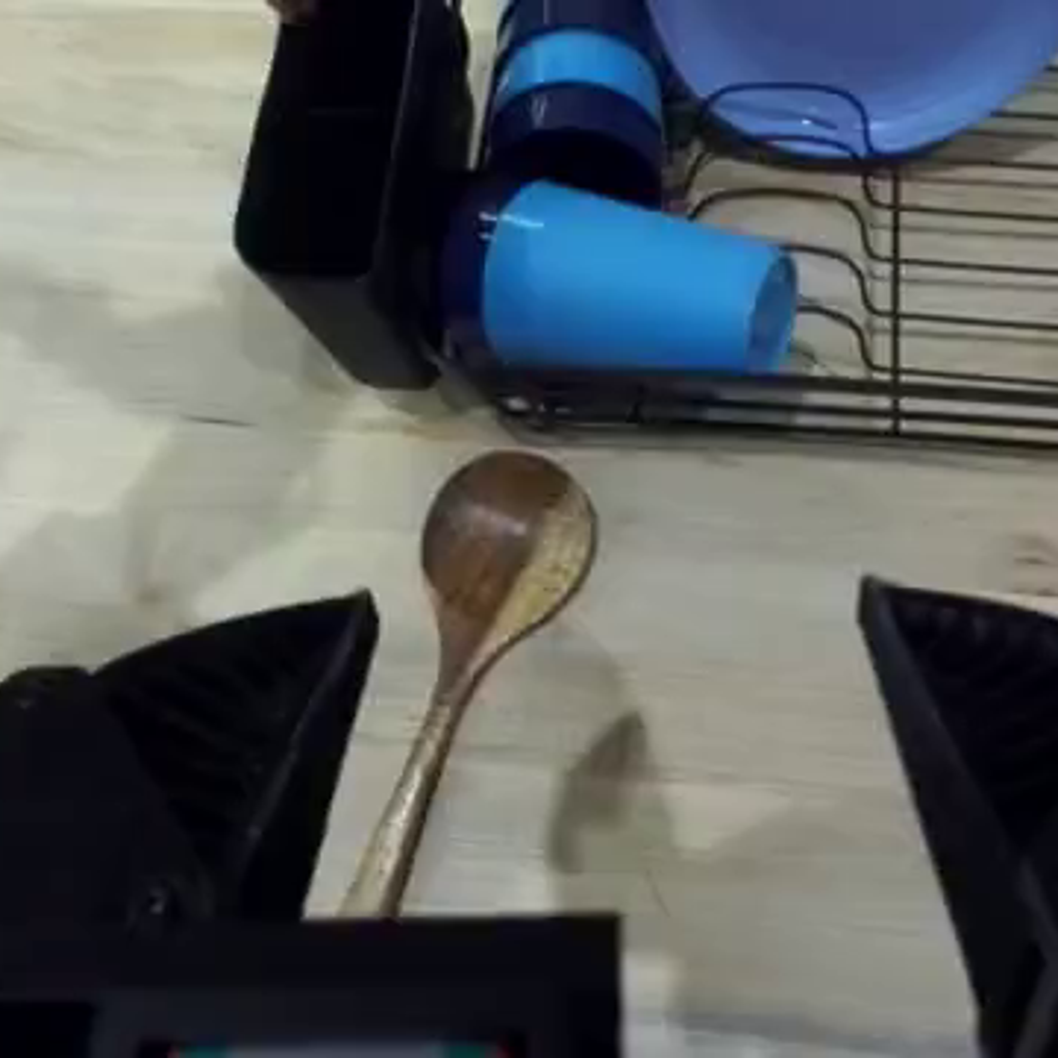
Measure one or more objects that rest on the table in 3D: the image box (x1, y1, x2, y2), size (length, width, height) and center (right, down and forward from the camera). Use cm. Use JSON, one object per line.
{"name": "wooden spoon", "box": [341, 453, 597, 917], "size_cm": [19.1, 6.7, 2.0], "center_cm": [-3.6, 5.8, 44.2]}

